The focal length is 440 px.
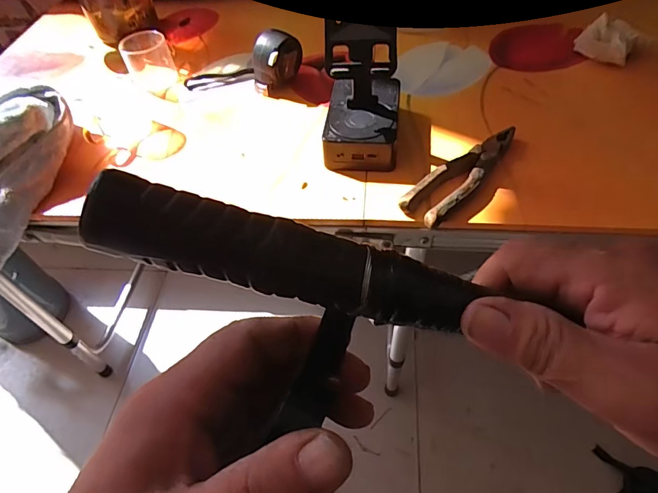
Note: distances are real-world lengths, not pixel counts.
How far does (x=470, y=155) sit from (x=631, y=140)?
179 mm

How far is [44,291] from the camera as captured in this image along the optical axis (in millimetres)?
1012

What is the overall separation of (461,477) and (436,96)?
62.6cm

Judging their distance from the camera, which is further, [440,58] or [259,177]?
[440,58]

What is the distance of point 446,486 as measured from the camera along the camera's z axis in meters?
0.747

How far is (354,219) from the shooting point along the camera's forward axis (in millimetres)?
423

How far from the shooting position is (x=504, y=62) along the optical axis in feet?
1.895

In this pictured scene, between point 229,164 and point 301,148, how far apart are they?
0.084 meters

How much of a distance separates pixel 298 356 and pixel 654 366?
0.407 feet

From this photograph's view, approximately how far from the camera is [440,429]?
0.805m

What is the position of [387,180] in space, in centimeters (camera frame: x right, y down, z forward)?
(6.1, -6.9, 45.7)

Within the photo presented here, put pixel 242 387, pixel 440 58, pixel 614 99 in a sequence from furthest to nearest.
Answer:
pixel 440 58, pixel 614 99, pixel 242 387

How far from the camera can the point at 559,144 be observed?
1.552 ft

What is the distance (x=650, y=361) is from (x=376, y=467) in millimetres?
732

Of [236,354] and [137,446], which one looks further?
[236,354]

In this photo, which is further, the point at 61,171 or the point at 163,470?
the point at 61,171

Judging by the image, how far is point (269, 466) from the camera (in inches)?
5.27

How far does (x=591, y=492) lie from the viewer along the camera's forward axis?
70.5 cm

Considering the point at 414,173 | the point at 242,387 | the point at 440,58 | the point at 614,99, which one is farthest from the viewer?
the point at 440,58

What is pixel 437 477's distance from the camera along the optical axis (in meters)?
0.758

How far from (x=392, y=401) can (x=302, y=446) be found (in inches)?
29.79

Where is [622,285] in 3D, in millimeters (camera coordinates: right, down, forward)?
(103, 14, 154)

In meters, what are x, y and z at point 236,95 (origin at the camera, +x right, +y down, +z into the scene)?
(-0.121, -0.197, 0.573)
